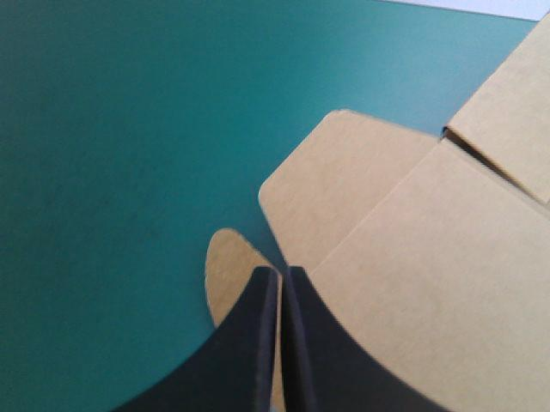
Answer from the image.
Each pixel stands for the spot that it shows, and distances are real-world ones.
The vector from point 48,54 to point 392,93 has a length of 468 millimeters.
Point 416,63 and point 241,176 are 247 millimeters apart.
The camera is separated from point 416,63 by 506 millimeters.
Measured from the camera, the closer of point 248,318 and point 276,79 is point 248,318.
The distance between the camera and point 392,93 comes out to 496 millimeters.
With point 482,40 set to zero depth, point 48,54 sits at 96 millimeters.
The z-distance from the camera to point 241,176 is 463 millimeters.
